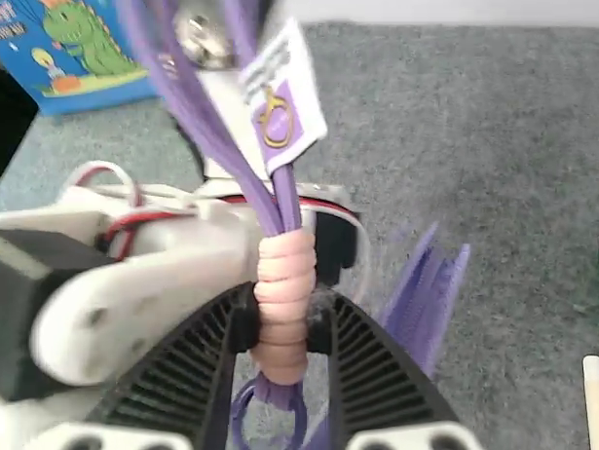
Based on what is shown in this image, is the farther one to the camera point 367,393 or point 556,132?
point 556,132

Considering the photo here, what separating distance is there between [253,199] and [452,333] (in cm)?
23.3

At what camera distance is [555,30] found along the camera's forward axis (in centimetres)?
35.2

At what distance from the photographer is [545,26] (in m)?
0.358

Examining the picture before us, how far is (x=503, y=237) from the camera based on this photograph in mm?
318

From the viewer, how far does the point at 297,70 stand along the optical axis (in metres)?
0.112

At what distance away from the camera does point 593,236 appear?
0.298 meters

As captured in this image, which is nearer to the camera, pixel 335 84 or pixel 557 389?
pixel 557 389

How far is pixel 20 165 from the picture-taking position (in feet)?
1.667

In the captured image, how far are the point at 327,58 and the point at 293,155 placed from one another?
0.350 metres

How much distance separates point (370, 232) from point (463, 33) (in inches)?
7.59

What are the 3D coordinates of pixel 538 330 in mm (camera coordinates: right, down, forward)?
(156, 69, 291)

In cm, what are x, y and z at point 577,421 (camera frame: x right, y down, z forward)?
(16.8, 11.9, 26.9)

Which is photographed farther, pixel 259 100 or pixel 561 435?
pixel 561 435

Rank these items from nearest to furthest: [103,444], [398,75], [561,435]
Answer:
[103,444] → [561,435] → [398,75]

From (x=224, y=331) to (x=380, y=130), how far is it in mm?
316

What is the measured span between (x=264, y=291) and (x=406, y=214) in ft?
0.837

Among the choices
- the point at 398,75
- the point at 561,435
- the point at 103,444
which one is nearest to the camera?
the point at 103,444

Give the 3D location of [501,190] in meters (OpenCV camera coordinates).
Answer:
(0.150, -0.026, 0.330)

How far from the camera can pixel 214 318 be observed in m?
0.110

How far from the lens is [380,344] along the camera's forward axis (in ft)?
0.327

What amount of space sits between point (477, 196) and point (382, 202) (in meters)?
0.073

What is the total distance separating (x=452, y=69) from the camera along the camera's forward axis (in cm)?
37.9
